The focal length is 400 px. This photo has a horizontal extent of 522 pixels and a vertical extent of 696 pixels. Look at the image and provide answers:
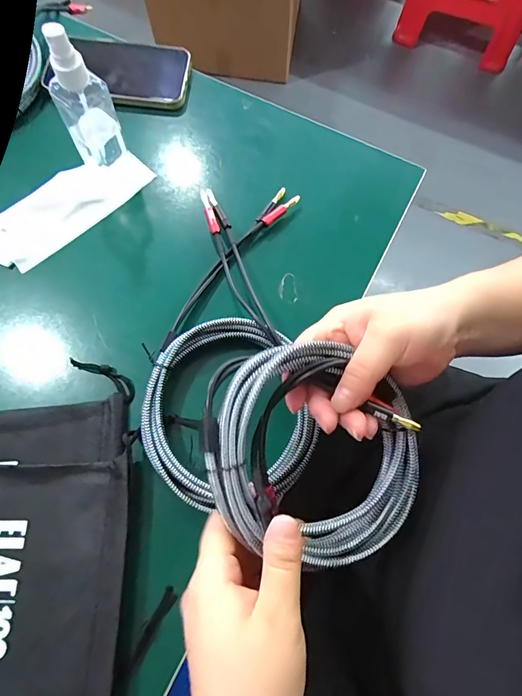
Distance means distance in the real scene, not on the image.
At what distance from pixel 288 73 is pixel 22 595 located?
1.549 meters

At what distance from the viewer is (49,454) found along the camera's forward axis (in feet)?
1.047

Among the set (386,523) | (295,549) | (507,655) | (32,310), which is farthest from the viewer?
(32,310)

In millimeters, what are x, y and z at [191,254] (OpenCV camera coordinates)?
(-66, -88, 375)

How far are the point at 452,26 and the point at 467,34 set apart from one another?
8.7 centimetres

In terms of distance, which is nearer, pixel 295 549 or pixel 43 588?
pixel 295 549

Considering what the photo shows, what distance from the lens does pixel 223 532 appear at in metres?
0.236

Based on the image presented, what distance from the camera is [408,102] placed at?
130.9 cm

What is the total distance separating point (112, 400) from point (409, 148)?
4.546 feet

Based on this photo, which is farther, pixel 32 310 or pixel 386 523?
pixel 32 310

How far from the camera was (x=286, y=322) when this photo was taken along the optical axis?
361 mm

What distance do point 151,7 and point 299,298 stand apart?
4.308 feet

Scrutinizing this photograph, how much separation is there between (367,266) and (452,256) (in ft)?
3.049

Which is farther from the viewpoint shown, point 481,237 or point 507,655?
point 481,237

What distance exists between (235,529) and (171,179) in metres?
0.324

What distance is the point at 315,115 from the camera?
140.1 centimetres

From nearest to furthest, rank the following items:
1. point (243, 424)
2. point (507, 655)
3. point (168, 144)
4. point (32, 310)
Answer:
point (507, 655) < point (243, 424) < point (32, 310) < point (168, 144)

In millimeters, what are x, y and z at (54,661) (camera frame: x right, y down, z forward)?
(-140, 214, 273)

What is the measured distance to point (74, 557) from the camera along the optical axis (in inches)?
11.53

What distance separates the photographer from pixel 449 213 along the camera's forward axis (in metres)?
1.230

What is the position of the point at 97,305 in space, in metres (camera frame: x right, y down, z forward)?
(-0.147, -0.038, 0.361)

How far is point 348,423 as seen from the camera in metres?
0.253

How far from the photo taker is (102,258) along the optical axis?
377 mm
